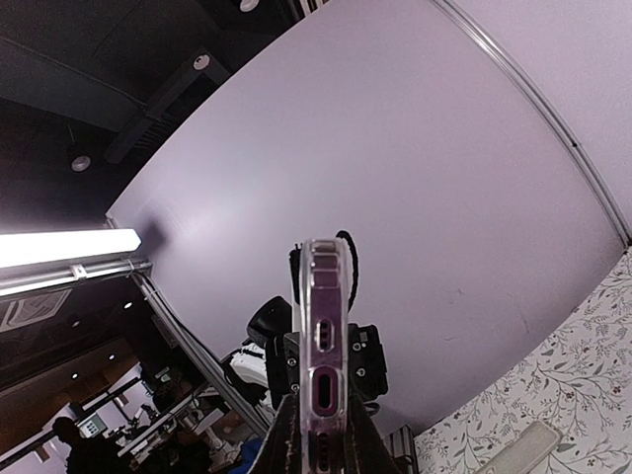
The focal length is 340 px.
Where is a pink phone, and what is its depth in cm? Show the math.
Position in the image: (323, 257)
Edge pixels: (300, 356), (347, 356)
Span in the image = 347 - 300 = 47 px
Real span: about 1.1 cm
Depth = focal length * real span / span in the image = 340 * 1.1 / 47 = 8.0 cm
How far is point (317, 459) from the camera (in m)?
0.061
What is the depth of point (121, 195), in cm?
80.4
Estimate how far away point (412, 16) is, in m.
0.674
